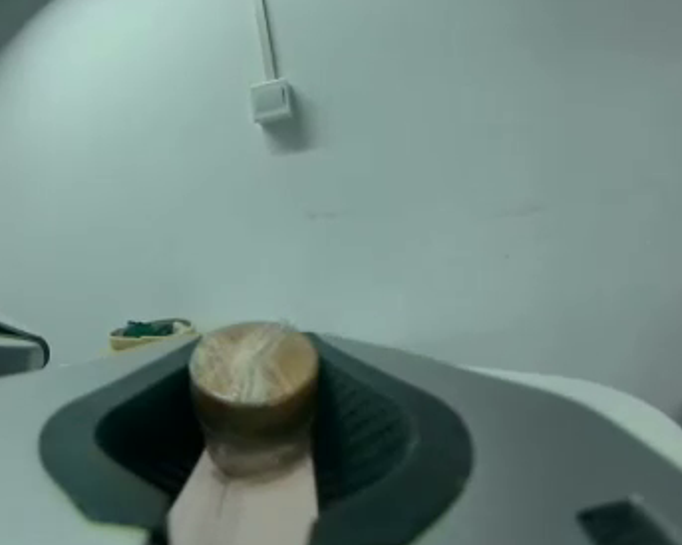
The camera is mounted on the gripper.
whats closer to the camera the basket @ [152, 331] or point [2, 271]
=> the basket @ [152, 331]
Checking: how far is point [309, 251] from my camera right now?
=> around 66.3 centimeters
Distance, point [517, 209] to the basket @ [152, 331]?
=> around 83.3 centimeters
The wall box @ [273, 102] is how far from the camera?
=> around 54.9 centimeters
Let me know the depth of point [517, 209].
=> around 59.2 centimeters
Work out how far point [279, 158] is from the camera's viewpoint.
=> around 61.8 centimeters
